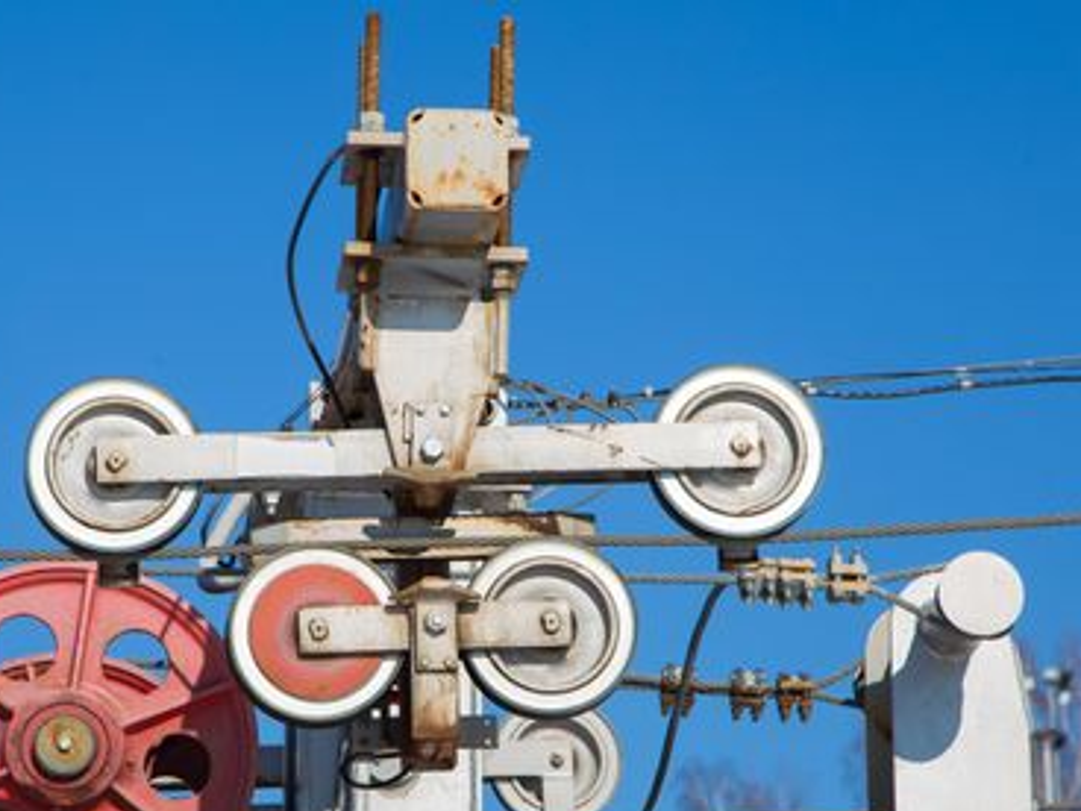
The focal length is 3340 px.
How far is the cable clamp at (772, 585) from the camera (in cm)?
1455.5
